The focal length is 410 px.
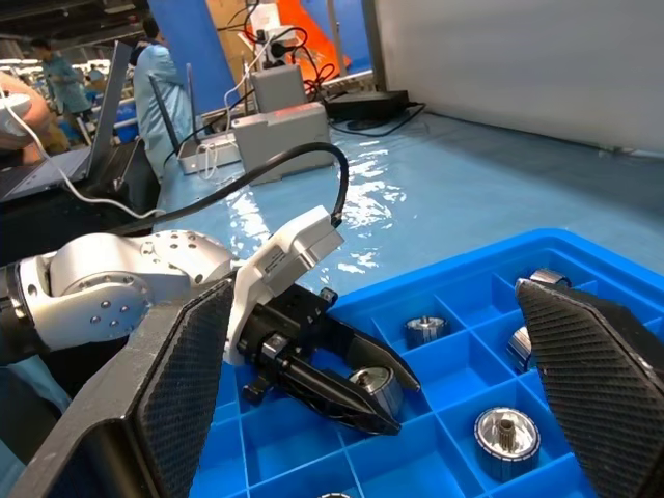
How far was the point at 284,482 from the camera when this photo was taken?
21.5cm

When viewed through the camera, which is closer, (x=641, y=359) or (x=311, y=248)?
(x=641, y=359)

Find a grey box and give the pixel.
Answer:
(274, 130)

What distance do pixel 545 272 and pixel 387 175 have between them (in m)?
0.42

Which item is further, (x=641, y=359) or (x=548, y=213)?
(x=548, y=213)

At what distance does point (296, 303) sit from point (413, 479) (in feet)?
0.40

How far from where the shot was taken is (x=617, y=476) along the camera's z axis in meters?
0.07

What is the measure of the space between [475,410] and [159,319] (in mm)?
210

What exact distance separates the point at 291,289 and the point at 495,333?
142mm

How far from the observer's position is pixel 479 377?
0.27 m

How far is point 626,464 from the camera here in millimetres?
67

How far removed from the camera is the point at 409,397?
0.849 ft

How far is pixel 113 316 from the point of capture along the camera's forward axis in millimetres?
253

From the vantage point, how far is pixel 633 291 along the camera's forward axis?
0.27 m

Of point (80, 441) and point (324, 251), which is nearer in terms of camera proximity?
point (80, 441)

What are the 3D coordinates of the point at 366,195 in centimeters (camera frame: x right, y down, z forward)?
(6.4, -8.8, 63.3)

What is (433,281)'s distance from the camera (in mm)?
313

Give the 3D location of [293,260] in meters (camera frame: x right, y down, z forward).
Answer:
(-0.018, 0.004, 0.227)
